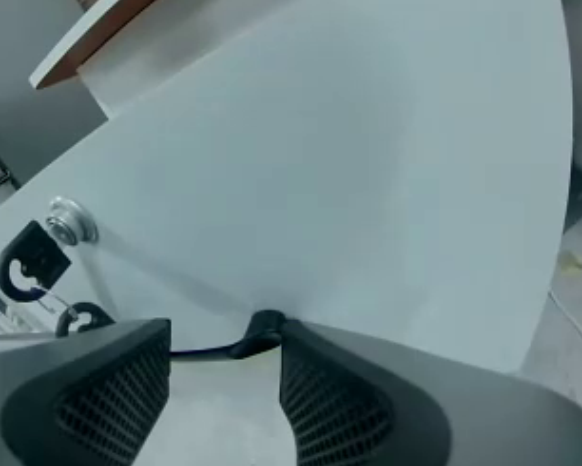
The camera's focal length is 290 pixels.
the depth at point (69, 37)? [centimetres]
It's roughly 16.3 centimetres from the lens.
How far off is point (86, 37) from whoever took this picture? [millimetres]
Point (86, 37) sits about 172 millimetres away.
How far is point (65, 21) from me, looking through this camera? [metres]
Depth: 0.472 metres.
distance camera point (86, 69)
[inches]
About 9.2 inches.
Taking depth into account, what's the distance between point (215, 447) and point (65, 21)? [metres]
Looks like 1.081 metres.
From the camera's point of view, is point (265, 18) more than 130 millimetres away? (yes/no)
yes
